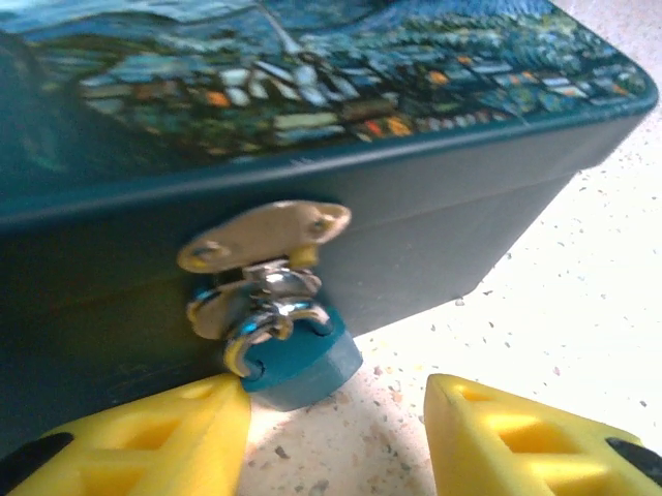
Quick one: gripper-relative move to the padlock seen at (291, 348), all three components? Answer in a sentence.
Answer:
It needs 0.010 m to the left, 0.015 m up and 0.002 m back.
